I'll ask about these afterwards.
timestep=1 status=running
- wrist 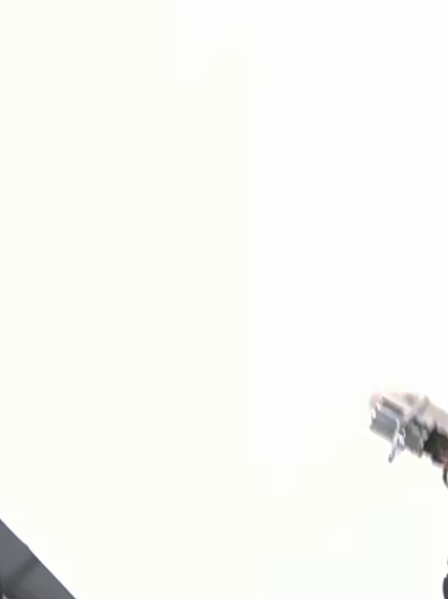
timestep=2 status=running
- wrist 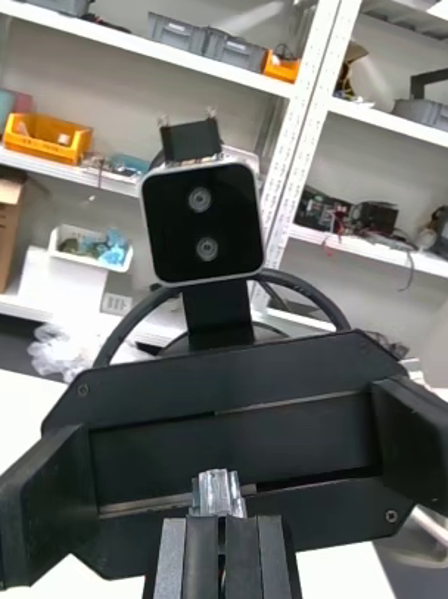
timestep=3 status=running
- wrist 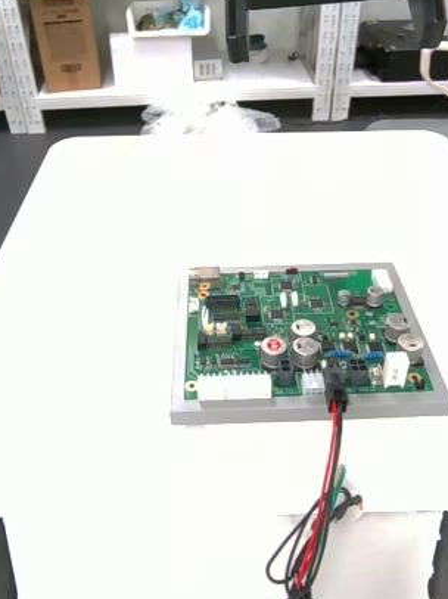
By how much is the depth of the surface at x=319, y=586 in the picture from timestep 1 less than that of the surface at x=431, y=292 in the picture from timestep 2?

253.1cm.

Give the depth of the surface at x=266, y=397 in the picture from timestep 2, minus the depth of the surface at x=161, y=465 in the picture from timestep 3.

-35.2cm.

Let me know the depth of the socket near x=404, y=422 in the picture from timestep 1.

34.3cm.

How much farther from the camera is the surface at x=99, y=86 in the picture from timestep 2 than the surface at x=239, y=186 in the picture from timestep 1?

201.2cm.

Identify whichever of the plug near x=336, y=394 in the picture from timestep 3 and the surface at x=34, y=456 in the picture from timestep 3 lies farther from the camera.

The surface at x=34, y=456 in the picture from timestep 3.

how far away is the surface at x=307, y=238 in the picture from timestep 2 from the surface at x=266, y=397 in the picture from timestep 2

233.0cm.

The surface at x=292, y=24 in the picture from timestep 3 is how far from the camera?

270.5cm.

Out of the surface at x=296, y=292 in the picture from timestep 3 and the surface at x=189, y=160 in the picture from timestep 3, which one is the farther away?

The surface at x=189, y=160 in the picture from timestep 3.

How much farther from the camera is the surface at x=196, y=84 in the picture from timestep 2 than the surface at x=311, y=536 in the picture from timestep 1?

204.2cm.

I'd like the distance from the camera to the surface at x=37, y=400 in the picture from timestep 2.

88.8cm.

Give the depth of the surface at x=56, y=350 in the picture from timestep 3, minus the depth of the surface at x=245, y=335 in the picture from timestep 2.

43.0cm.

